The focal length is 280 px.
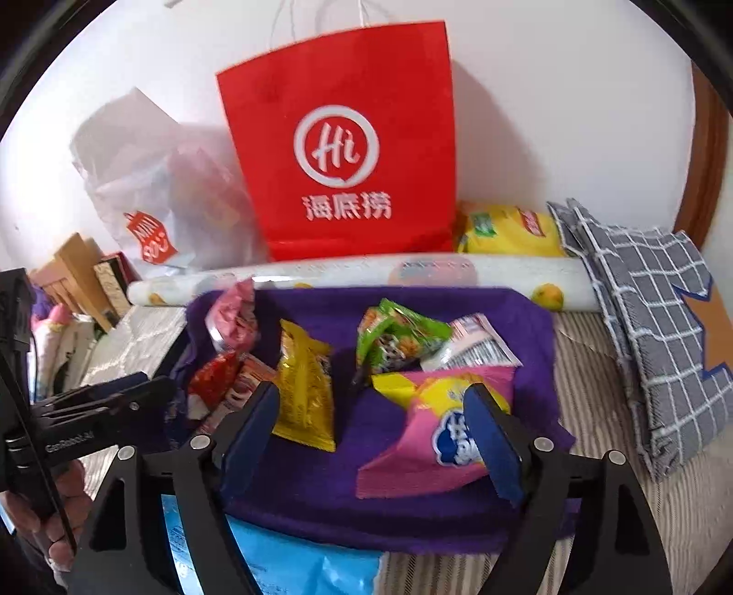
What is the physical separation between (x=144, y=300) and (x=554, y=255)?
57.5 cm

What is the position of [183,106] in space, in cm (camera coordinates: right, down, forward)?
(-29.1, -31.7, 27.4)

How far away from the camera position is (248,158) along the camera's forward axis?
0.821 ft

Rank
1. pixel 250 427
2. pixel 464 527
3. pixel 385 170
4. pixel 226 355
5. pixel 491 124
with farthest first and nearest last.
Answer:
pixel 491 124
pixel 385 170
pixel 226 355
pixel 464 527
pixel 250 427

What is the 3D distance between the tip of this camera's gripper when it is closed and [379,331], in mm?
67

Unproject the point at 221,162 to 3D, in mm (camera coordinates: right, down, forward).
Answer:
(-208, -207, 312)

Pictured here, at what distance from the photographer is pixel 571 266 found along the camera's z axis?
0.243 meters

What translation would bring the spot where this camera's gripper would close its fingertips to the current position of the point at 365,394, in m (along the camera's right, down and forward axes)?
(-0.006, 0.028, 0.083)

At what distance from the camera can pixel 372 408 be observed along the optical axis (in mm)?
203

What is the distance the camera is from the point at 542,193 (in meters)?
0.321

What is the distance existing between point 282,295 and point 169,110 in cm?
38.7

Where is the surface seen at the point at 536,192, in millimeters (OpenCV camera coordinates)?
(231, -166, 322)

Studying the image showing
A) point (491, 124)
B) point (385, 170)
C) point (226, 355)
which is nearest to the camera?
point (226, 355)

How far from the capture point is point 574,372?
0.201m

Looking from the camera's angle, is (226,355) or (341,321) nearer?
(226,355)

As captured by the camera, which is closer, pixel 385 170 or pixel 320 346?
pixel 320 346

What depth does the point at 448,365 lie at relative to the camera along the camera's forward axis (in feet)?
0.679

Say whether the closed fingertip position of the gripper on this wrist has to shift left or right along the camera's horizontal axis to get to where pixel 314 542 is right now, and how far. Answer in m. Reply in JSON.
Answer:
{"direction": "left", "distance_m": 0.028}

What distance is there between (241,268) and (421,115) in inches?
9.75

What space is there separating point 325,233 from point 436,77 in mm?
203

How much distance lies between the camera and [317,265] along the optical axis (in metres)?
0.280

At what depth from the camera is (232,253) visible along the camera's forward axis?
0.334 m

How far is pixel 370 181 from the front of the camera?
253mm

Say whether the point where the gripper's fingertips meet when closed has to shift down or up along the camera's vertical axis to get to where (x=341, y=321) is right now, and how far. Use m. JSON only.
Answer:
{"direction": "up", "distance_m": 0.027}

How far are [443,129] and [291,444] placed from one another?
28.2cm

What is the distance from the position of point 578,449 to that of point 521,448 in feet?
0.506

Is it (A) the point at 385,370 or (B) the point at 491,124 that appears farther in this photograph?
(B) the point at 491,124
